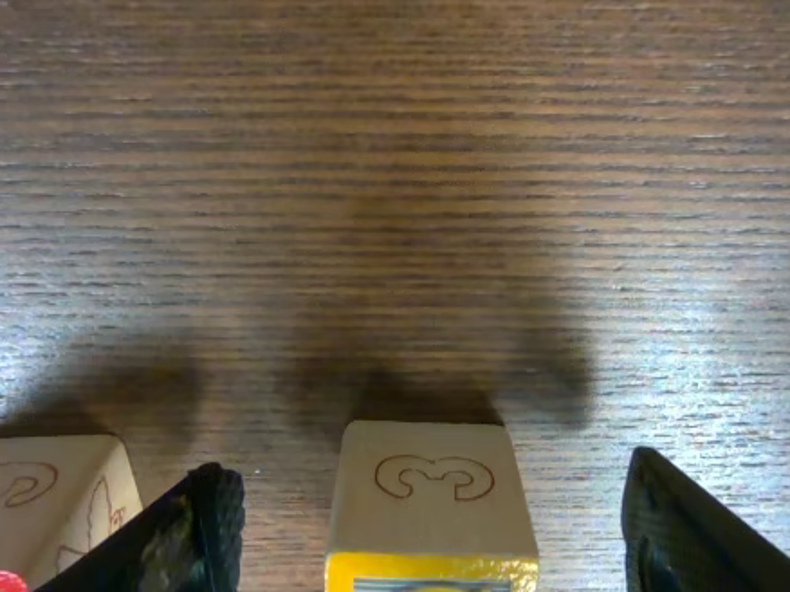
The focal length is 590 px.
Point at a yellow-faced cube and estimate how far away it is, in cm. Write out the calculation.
Location: (433, 540)
Edge pixels: (332, 515), (527, 515)
Apparent size = 527 - 332 = 195 px
Physical size: about 2.9 cm
Depth = focal length * physical size / apparent size = 590 * 2.9 / 195 = 8.8 cm
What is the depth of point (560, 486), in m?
0.112
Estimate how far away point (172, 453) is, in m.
0.110
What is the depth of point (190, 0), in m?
0.080
